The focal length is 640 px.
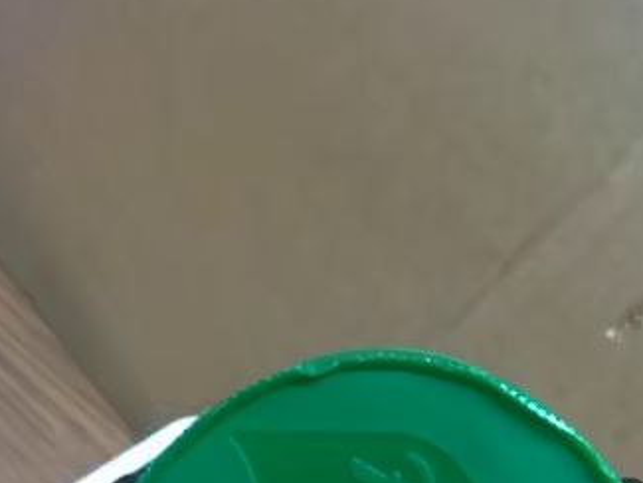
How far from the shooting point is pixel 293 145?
296 millimetres

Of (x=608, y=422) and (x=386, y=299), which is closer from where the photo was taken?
(x=608, y=422)

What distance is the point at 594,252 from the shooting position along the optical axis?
22.8cm

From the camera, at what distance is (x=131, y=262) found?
358mm

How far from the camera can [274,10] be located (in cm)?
29.5

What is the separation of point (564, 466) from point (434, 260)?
19.6 cm

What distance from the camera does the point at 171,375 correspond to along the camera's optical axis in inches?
13.73

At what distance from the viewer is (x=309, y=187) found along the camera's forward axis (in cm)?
29.3

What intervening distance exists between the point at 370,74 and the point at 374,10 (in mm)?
25

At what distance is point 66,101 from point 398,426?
0.350 metres

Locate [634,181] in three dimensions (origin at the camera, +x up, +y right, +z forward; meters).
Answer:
(0.022, 0.112, 0.219)

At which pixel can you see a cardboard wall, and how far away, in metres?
(564,159), 0.232 metres

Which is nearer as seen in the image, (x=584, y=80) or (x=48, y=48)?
(x=584, y=80)

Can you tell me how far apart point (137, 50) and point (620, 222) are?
24.9 cm

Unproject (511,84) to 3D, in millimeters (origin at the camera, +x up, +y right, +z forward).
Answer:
(60, 73, 240)

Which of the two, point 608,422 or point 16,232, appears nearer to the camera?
point 608,422

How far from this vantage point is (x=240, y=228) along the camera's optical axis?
12.44 inches

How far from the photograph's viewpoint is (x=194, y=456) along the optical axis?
0.242 feet
